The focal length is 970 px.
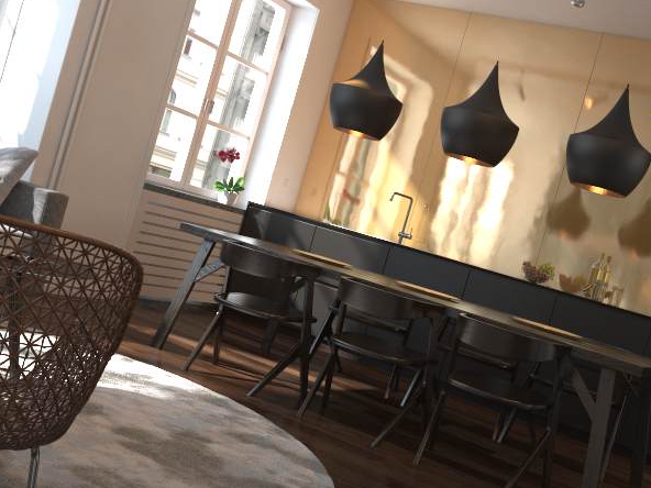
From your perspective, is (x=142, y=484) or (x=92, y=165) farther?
(x=92, y=165)

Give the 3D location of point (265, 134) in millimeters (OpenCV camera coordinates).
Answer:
(-477, -873, 7792)

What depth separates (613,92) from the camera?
6959mm

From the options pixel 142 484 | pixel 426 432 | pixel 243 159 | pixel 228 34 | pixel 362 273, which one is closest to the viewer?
pixel 142 484

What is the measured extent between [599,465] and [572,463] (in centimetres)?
127

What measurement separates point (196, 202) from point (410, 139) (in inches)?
71.8

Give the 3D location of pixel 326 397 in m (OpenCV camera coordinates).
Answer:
(0.00, 0.76, 4.80)

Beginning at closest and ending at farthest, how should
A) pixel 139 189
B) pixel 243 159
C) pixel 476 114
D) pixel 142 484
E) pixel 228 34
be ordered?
pixel 142 484 < pixel 476 114 < pixel 139 189 < pixel 228 34 < pixel 243 159

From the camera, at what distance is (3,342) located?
2.06 meters

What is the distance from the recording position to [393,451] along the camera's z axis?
428 cm

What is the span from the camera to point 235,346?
237 inches

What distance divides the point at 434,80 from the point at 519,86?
0.70m

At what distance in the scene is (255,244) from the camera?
5.04 meters

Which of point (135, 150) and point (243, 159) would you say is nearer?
point (135, 150)

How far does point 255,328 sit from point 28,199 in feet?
8.08

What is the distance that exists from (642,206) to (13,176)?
13.7 feet

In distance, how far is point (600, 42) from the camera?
7045 millimetres

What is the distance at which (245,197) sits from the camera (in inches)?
307

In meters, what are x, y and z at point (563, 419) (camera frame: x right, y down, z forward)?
(1.52, 1.12, 6.15)

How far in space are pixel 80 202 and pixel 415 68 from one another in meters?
3.02

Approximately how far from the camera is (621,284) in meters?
6.76

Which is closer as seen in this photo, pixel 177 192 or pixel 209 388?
pixel 209 388

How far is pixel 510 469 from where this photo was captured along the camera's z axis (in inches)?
181
